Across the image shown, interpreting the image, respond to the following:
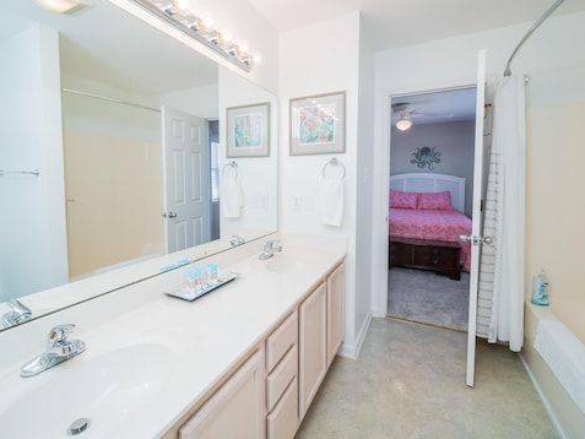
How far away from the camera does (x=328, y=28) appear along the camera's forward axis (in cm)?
206

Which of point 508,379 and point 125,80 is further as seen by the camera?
point 508,379

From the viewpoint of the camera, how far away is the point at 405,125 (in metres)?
4.63

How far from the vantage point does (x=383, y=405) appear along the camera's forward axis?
169 centimetres

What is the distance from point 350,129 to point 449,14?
3.49ft

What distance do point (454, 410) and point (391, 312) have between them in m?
1.23

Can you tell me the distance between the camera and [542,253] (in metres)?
2.24

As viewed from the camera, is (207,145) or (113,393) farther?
(207,145)

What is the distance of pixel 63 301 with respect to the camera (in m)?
0.93

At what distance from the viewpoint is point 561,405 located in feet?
5.00

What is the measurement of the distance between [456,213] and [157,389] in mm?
5237

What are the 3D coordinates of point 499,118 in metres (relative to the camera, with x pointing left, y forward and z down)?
(-1.47, 2.08, -0.72)

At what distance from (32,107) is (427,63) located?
8.96 feet

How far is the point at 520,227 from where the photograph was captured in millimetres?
2066

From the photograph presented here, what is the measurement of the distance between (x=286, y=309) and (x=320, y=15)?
6.46 feet

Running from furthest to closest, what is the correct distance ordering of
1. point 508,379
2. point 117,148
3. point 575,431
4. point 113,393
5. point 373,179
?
point 373,179, point 508,379, point 575,431, point 117,148, point 113,393

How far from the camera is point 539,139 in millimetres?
2193

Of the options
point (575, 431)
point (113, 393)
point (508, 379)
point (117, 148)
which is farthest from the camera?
point (508, 379)

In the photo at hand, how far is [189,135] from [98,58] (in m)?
0.51

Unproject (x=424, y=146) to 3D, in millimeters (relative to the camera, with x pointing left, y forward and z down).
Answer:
(-2750, 6058, -1516)

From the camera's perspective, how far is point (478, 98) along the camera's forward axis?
1703 mm

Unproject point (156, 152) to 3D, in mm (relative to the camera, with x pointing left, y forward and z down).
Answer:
(620, 1297, -303)

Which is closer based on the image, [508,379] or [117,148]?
[117,148]
